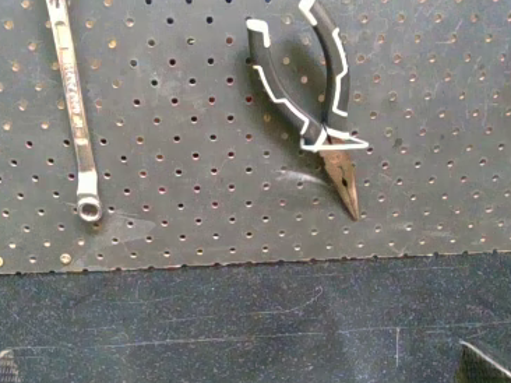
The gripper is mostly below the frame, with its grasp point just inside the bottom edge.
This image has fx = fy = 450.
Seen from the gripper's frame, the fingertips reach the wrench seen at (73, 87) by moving 116 mm left, 12 mm up and 224 mm forward.
